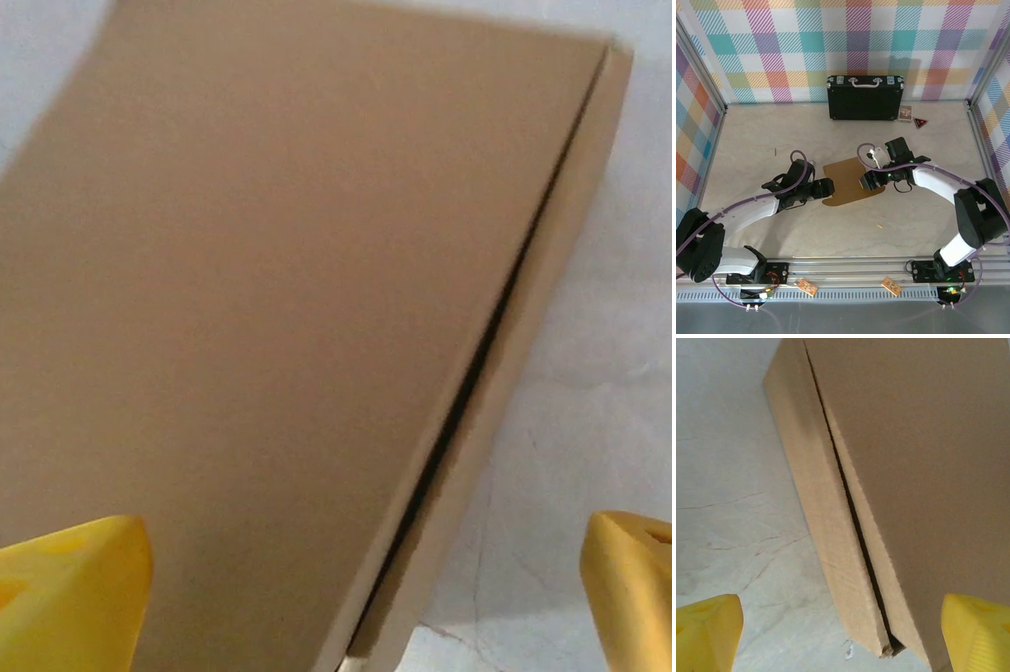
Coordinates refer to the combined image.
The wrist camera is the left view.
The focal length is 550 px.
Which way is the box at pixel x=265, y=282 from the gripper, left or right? left
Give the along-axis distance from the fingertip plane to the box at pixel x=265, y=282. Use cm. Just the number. 4.6
